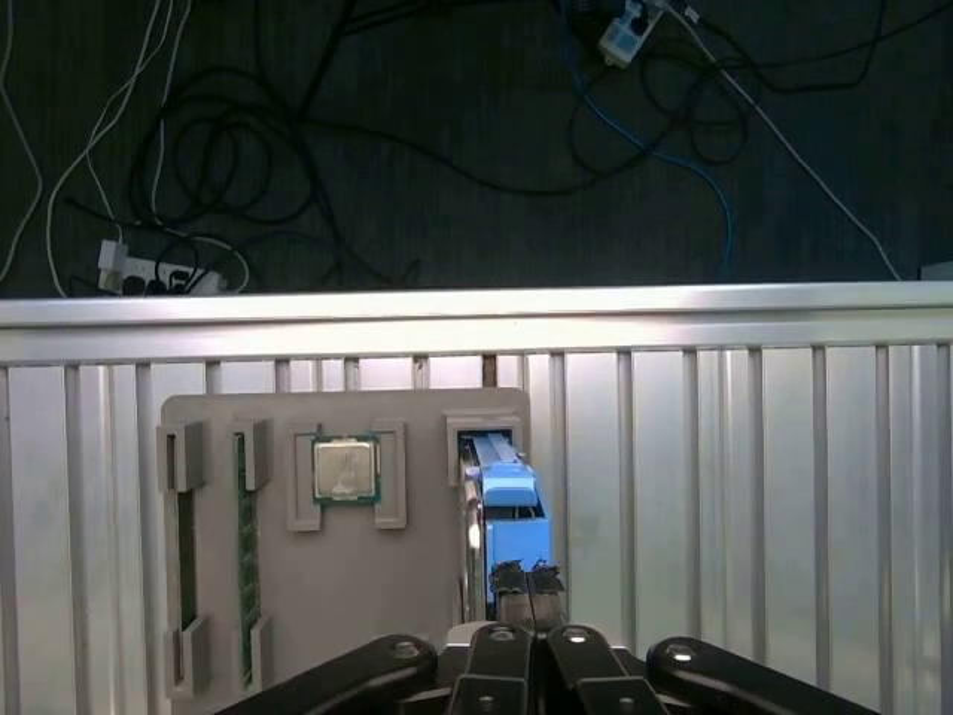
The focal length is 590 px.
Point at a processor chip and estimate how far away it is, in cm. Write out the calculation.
Pixel: (344, 469)
Opposite edges: (345, 438), (347, 502)
Size in the image = √((347 − 345)² + (502 − 438)²) = 64 px
Actual size ≈ 3.5 cm
Distance from the camera = focal length × actual size / size in the image = 590 × 3.5 / 64 = 32.3 cm
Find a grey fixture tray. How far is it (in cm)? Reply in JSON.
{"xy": [419, 611], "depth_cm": 33.4}
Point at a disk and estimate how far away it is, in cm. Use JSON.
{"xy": [507, 499], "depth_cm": 18.2}
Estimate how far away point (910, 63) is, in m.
1.188
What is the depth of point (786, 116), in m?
1.183
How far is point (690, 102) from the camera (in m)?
1.174
